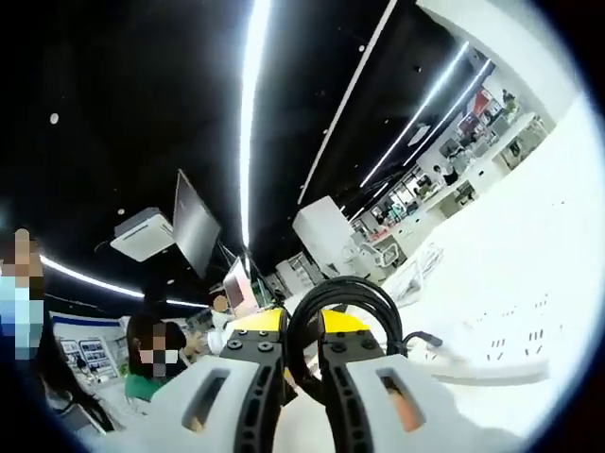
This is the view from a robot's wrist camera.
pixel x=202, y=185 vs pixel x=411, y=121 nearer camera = Pixel x=202, y=185
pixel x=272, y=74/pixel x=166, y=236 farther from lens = Pixel x=166, y=236
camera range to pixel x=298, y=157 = 3.38 meters
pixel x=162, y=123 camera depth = 1.62 meters
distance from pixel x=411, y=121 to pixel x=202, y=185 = 4.73 meters
